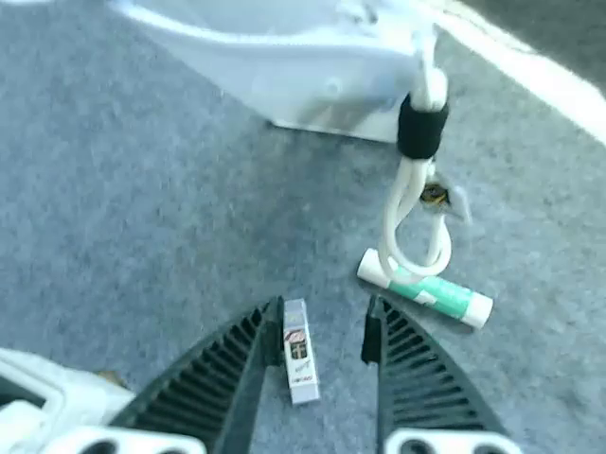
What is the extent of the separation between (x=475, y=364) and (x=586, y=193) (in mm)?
153

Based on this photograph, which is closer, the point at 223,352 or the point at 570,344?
the point at 223,352

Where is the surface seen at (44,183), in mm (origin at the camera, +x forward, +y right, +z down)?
(347, -218, -36)

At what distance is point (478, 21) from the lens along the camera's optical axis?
397 millimetres

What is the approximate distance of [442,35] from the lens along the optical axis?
1.287ft

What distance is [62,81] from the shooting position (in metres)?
0.401

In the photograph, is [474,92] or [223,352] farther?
[474,92]

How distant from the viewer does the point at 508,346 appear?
0.260 metres

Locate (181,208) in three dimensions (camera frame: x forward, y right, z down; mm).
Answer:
(324, -101, -14)

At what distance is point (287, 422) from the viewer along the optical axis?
0.822 ft

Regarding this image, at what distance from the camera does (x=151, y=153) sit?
13.89 inches

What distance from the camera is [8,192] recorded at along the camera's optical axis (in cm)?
34.6

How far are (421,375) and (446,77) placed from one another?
0.332 metres

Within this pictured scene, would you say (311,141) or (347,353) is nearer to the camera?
(347,353)

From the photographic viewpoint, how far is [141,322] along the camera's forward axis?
0.285 meters

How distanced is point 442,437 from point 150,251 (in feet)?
0.898

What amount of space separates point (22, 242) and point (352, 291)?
9.86 inches

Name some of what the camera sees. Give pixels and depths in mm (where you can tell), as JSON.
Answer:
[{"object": "pouch", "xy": [285, 56]}, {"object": "black band", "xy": [421, 127]}, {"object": "small white stick", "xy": [298, 352], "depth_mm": 253}, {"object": "green-and-white tube", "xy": [427, 290], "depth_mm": 264}]
